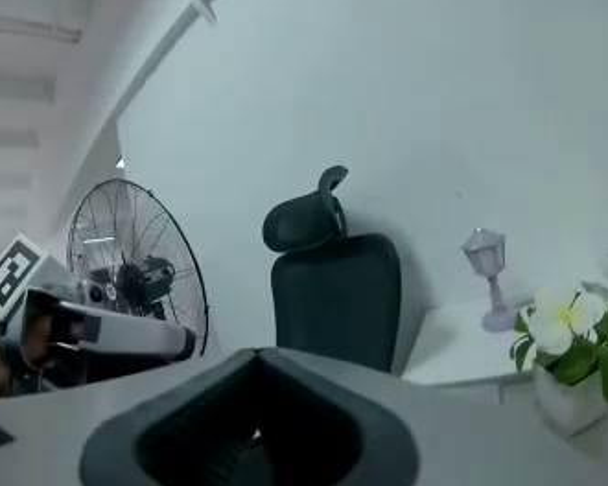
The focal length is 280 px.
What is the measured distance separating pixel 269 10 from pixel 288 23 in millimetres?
114

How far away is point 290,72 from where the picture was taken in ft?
2.529

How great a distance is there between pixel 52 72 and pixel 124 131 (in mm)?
1976

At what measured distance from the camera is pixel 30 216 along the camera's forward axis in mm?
3110

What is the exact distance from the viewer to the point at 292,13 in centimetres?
71.9

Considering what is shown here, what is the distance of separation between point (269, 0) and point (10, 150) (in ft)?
12.349

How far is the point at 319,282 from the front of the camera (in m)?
0.637

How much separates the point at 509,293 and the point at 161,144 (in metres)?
1.446

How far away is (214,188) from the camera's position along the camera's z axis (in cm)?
103.2

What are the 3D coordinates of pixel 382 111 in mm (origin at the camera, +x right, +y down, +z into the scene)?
(210, -333, 665)

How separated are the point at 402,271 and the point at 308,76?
2.022ft

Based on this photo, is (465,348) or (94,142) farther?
(94,142)

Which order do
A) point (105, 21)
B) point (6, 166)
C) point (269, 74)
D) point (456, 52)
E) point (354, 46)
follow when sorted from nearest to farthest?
point (456, 52) < point (354, 46) < point (269, 74) < point (105, 21) < point (6, 166)

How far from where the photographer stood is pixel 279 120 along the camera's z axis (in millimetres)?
826

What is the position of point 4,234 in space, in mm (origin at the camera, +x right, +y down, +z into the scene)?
(-4337, 52, 2735)

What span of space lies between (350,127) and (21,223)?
480.8cm

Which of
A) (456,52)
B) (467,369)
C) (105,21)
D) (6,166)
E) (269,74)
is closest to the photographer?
(467,369)

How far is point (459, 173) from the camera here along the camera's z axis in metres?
0.606

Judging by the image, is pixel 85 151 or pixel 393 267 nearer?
pixel 393 267

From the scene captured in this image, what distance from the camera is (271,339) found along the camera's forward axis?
1.001 m

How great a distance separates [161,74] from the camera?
3.681 ft

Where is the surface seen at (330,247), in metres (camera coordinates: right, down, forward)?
(0.057, 0.010, 0.603)
